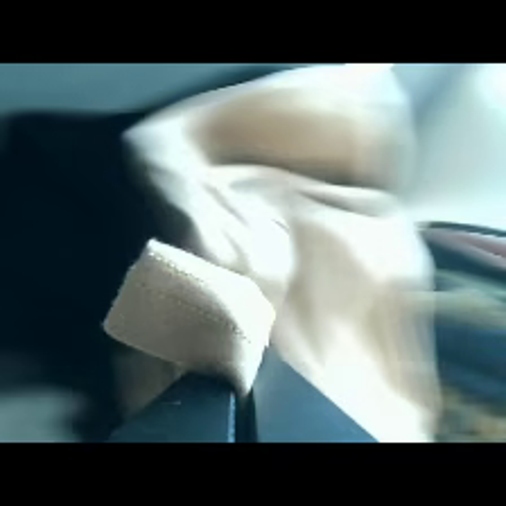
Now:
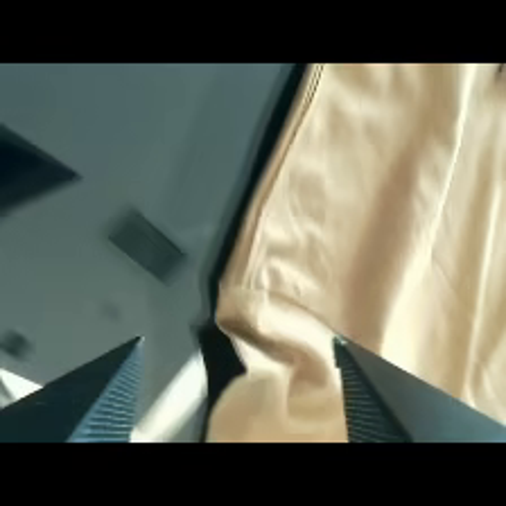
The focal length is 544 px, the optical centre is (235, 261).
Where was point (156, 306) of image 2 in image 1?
out of view
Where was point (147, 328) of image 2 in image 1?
out of view
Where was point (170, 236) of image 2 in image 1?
out of view
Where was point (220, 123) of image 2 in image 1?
out of view
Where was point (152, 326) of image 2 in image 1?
out of view
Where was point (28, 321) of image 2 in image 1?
out of view
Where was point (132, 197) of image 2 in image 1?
out of view
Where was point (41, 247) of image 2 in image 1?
out of view
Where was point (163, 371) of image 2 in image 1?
out of view
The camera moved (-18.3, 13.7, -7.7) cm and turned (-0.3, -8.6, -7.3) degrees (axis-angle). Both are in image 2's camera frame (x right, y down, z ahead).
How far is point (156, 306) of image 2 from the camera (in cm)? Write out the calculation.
In image 1: out of view, so can't triangulate
Estimated depth ~ 27.1 cm
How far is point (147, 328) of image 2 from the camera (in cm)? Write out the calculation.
In image 1: out of view, so can't triangulate
Estimated depth ~ 27.2 cm
